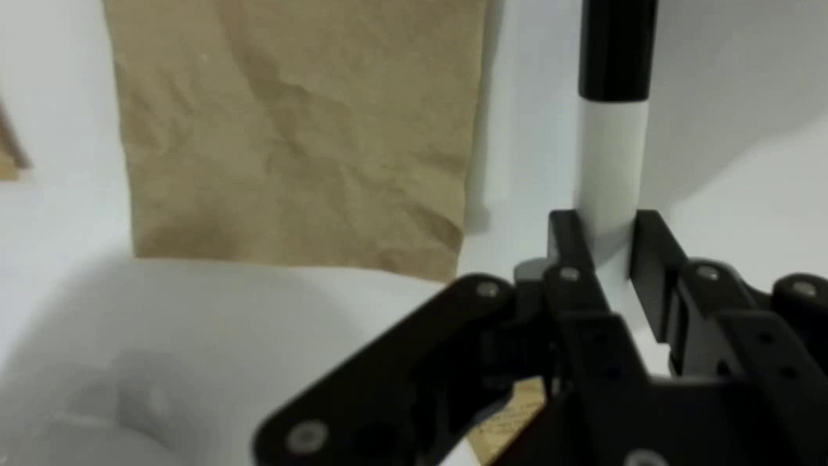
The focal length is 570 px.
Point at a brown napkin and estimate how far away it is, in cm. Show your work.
Location: (307, 82)
Opposite edges: (117, 92), (480, 92)
Apparent size = 480 - 117 = 363 px
True size: about 10.1 cm
Depth = focal length * true size / apparent size = 570 * 10.1 / 363 = 15.9 cm
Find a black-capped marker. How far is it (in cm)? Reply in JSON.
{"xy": [617, 43], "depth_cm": 13.8}
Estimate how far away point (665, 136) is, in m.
0.18
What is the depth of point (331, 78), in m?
0.16
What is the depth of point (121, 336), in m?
0.20
